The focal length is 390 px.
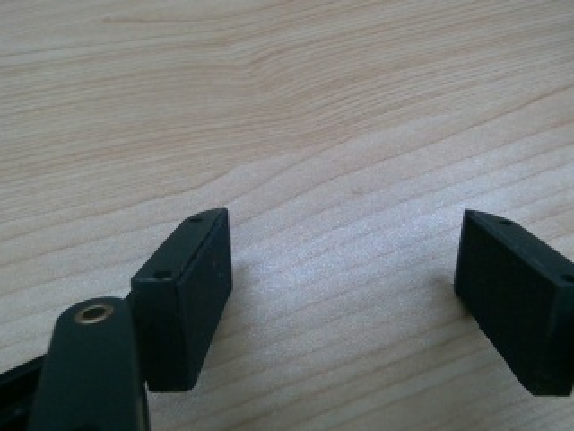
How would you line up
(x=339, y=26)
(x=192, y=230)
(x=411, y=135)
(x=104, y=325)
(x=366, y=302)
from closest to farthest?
1. (x=104, y=325)
2. (x=192, y=230)
3. (x=366, y=302)
4. (x=411, y=135)
5. (x=339, y=26)

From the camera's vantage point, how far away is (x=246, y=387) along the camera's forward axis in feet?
0.318

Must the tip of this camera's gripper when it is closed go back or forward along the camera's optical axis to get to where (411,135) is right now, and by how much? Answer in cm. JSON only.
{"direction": "forward", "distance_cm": 2.1}

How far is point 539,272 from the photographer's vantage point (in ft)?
0.210

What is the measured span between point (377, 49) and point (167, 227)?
10.8 centimetres

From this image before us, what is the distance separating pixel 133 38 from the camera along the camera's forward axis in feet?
0.539

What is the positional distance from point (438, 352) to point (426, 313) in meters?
0.010

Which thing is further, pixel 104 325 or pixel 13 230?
pixel 13 230

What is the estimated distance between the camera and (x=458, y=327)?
10.1 centimetres

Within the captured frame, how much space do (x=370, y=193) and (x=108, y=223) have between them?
3.21 inches

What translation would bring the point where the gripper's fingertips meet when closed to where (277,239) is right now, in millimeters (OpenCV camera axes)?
(-18, 0, 4)

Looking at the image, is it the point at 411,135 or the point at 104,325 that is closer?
the point at 104,325

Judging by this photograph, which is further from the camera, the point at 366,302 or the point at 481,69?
the point at 481,69

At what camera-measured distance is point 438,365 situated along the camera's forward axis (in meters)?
0.097

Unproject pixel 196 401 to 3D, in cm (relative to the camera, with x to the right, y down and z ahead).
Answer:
(-2.2, 4.5, 9.6)

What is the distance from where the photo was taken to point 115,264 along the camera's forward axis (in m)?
0.115

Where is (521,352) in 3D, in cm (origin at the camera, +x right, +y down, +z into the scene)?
(4.3, 2.5, 6.9)

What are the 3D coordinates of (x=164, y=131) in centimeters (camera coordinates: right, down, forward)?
(-4.3, -2.9, 13.9)

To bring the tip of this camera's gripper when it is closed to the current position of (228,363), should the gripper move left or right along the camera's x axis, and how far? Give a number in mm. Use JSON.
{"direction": "left", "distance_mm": 30}

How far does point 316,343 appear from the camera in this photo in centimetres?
10.1

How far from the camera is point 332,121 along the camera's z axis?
13.8 centimetres

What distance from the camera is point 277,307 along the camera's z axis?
4.18 inches

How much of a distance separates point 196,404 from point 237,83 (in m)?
0.110

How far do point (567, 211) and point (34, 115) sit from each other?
184 mm

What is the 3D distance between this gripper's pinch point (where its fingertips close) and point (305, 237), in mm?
10

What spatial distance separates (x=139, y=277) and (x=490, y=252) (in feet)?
0.223

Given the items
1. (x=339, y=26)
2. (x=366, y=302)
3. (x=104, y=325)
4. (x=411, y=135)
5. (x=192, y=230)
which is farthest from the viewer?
(x=339, y=26)
